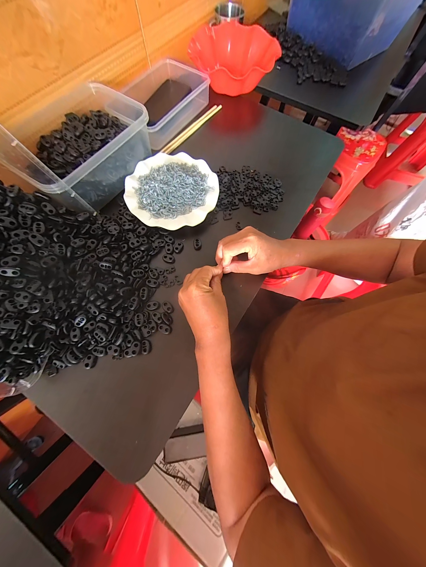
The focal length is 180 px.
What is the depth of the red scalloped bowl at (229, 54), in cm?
49.0
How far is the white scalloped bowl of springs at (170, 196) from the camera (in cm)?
36.8
